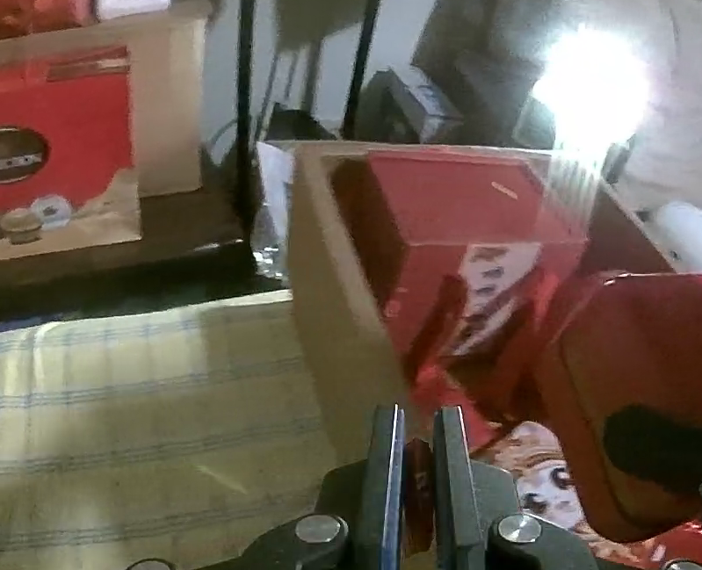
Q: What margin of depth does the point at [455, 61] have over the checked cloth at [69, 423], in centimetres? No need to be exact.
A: 71 centimeters
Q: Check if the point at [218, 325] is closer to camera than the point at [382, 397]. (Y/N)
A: N
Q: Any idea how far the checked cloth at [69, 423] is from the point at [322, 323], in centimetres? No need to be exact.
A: 18 centimeters
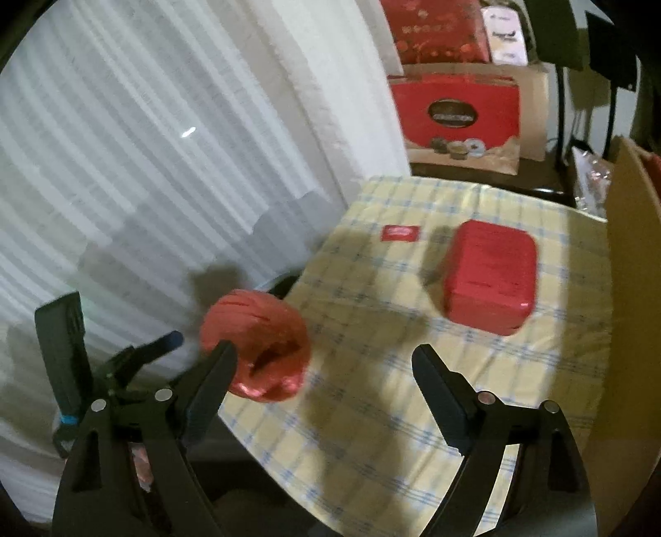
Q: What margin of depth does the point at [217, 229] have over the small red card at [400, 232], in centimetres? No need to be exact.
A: 13 centimeters
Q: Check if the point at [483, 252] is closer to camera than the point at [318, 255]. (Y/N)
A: Y
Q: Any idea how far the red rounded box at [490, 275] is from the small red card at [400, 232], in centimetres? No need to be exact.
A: 14 centimeters
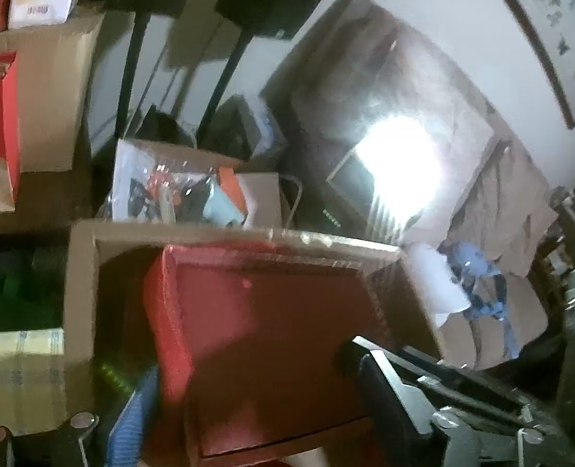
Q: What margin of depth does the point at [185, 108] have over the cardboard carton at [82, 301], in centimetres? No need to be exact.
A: 75 centimeters
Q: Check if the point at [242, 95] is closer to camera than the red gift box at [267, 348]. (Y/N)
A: N
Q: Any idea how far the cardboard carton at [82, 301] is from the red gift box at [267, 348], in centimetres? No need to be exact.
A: 8 centimeters
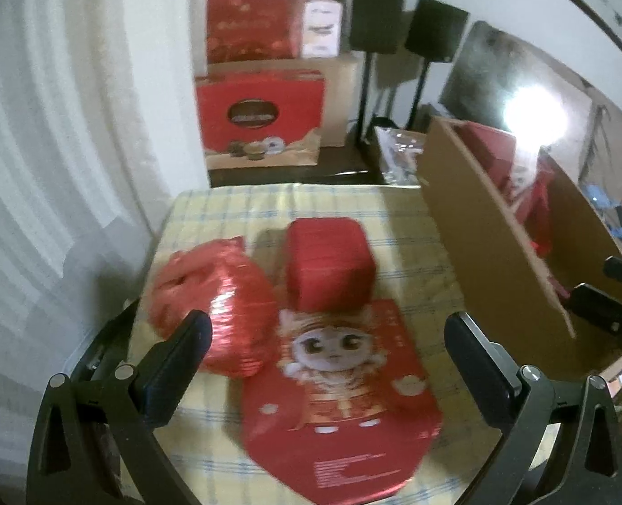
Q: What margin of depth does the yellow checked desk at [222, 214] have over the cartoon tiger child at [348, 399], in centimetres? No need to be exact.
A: 15 centimeters
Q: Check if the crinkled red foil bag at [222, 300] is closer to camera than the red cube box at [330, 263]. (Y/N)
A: Y
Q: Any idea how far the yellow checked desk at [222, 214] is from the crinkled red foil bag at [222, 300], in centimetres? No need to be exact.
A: 20 centimeters
